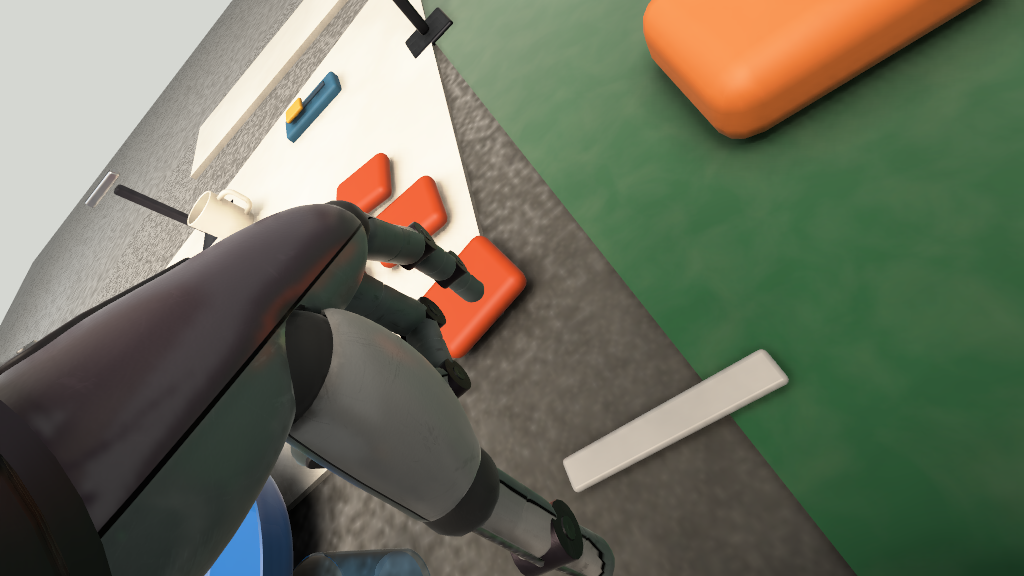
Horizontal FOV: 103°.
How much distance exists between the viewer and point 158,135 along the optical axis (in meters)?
2.264

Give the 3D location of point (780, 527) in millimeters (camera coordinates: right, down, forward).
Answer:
(170, 151, 260)

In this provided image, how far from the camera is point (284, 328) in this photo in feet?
0.244

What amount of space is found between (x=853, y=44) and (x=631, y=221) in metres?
0.198

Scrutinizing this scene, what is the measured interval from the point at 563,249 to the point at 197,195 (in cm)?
142.6

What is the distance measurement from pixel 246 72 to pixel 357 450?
6.408 feet

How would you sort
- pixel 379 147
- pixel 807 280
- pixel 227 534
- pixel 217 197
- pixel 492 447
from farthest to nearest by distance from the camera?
1. pixel 217 197
2. pixel 379 147
3. pixel 492 447
4. pixel 807 280
5. pixel 227 534

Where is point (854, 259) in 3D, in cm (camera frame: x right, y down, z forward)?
(24.0, -2.0, 28.8)

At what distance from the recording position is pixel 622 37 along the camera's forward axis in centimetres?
50.4

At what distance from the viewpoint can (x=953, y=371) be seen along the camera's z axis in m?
0.240

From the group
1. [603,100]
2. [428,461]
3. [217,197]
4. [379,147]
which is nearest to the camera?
[428,461]

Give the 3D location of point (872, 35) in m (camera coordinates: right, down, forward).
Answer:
(0.253, -0.177, 0.289)

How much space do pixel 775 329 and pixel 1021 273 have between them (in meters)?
0.127

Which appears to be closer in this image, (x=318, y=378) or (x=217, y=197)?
(x=318, y=378)

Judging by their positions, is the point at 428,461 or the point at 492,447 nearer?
the point at 428,461

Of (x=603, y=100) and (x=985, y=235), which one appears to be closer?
(x=985, y=235)

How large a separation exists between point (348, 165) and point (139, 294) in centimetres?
79.0

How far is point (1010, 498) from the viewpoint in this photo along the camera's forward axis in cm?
21.2

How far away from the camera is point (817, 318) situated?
286mm

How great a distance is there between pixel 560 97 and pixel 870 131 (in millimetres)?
324

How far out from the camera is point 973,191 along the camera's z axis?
0.266 metres

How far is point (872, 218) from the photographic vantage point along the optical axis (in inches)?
11.46

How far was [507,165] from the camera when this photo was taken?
21.25 inches
